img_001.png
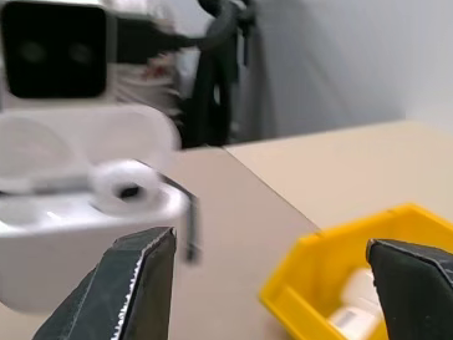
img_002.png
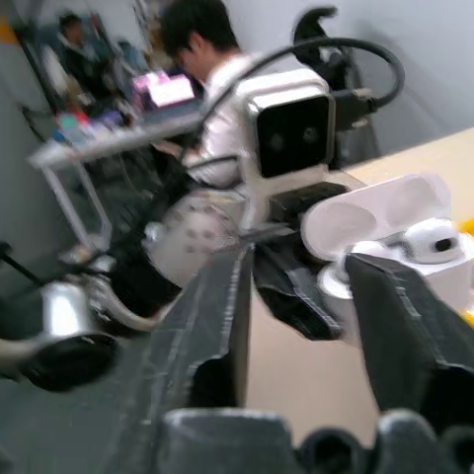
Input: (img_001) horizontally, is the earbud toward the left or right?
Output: Left
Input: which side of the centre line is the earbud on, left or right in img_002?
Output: Right
